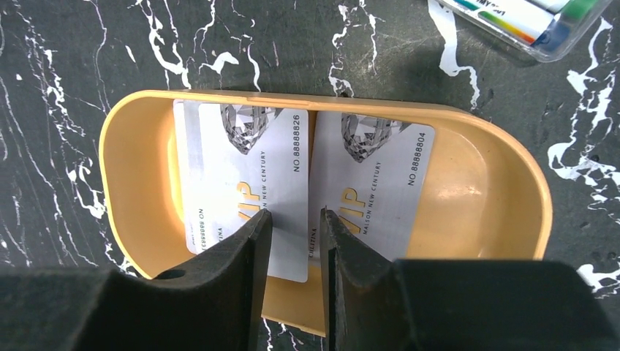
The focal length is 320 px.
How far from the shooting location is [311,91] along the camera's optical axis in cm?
15.5

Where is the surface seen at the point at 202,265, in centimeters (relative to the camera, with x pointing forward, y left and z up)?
(8.1, 2.8, -2.2)

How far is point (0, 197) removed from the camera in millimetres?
263

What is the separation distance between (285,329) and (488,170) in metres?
0.154

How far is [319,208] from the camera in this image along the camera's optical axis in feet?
0.537

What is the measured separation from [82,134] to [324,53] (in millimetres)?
176

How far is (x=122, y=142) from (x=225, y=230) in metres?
0.067

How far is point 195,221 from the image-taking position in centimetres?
16.4

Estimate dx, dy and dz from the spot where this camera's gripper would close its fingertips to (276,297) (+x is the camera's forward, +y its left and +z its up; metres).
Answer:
(0.008, 0.009, -0.041)

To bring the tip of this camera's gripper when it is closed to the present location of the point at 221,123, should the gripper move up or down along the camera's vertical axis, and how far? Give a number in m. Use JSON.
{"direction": "up", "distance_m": 0.042}

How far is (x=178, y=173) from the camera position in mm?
184

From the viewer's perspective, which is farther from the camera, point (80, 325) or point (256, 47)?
point (256, 47)

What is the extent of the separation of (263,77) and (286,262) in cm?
9.4

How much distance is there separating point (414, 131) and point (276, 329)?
0.508 ft

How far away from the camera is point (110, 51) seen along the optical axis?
0.608ft

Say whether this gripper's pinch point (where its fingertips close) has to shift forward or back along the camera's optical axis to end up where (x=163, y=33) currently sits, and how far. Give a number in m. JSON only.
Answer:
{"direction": "forward", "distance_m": 0.022}

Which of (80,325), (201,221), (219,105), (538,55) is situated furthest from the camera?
(201,221)

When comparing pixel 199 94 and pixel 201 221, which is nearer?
pixel 199 94

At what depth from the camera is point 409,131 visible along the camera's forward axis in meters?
0.139

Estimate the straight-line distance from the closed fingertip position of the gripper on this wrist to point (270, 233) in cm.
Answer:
1.4

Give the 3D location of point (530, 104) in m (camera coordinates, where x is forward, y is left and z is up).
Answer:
(0.128, -0.090, 0.030)

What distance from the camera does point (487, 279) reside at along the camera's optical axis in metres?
0.032

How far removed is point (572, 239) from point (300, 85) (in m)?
0.141

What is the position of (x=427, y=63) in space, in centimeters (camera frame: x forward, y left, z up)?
(13.5, -5.0, 5.0)

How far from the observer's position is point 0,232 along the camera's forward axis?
278 millimetres

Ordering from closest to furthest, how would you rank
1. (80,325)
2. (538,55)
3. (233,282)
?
(80,325) → (233,282) → (538,55)

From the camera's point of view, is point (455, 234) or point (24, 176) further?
point (24, 176)
